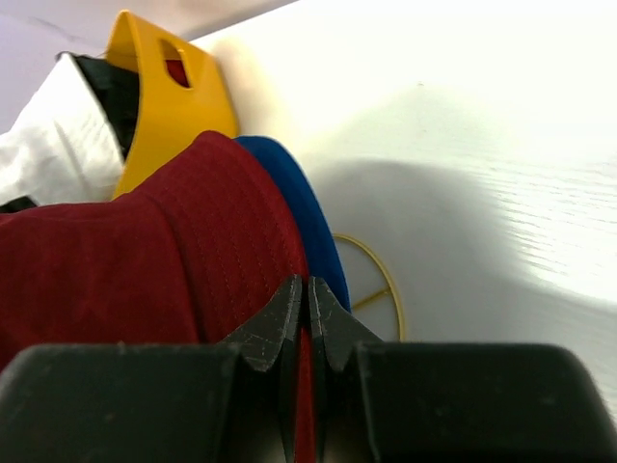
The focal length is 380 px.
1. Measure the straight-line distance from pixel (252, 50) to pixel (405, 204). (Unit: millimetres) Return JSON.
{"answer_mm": 284}
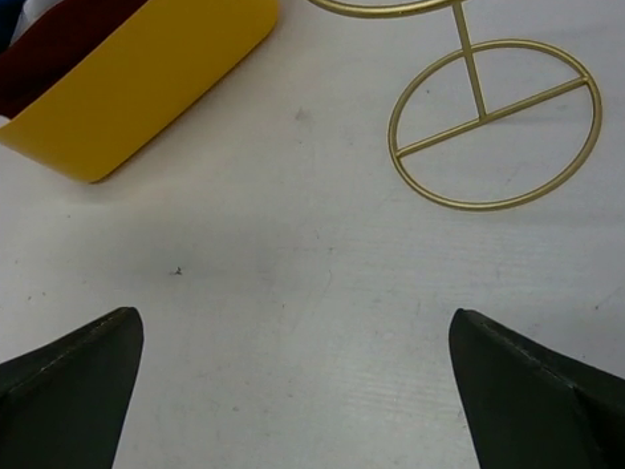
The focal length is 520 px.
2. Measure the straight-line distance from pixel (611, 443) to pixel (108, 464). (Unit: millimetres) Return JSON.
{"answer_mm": 107}
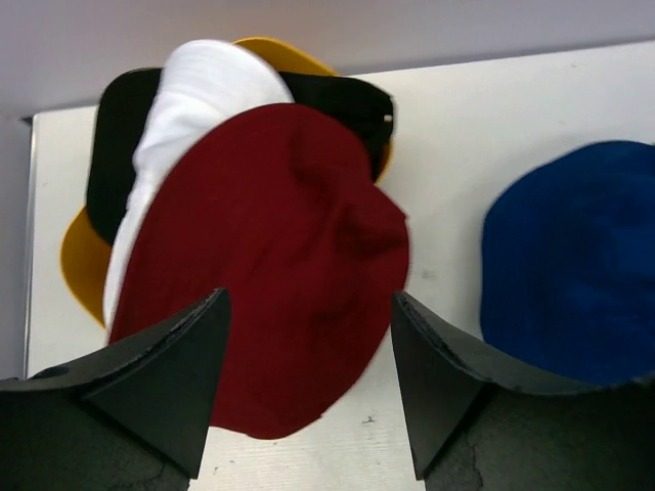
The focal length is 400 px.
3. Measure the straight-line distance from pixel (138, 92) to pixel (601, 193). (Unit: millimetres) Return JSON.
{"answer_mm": 372}
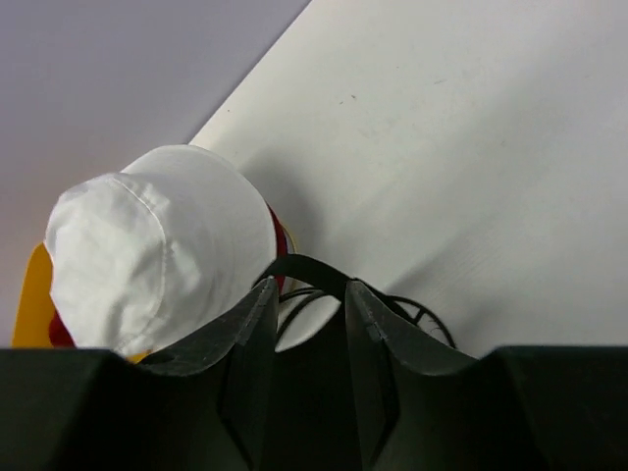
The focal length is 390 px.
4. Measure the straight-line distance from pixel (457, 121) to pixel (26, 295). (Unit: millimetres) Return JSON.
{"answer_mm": 701}
